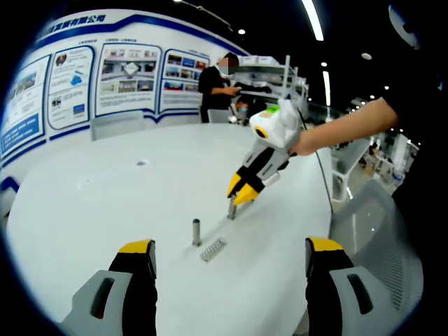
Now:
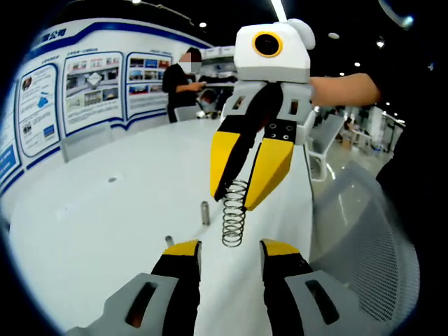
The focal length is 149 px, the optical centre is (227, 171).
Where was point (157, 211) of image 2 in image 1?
[181, 199]
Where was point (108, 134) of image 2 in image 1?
[139, 122]
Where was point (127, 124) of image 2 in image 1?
[158, 118]
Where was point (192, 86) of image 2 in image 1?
[228, 90]
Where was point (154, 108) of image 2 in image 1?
[187, 107]
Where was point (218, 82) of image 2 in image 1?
[252, 91]
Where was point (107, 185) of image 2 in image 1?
[133, 168]
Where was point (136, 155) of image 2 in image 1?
[166, 146]
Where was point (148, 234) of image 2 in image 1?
[169, 218]
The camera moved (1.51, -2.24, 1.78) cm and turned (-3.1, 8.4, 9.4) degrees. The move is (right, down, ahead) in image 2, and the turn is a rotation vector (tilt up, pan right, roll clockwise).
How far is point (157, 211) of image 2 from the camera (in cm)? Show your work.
Match in image 1: (181, 199)
Lens distortion: too large to triangulate
Depth by eye ~ 31.4 cm
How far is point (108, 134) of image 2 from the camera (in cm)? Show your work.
Match in image 1: (139, 122)
Lens distortion: too large to triangulate
Depth by eye ~ 77.0 cm
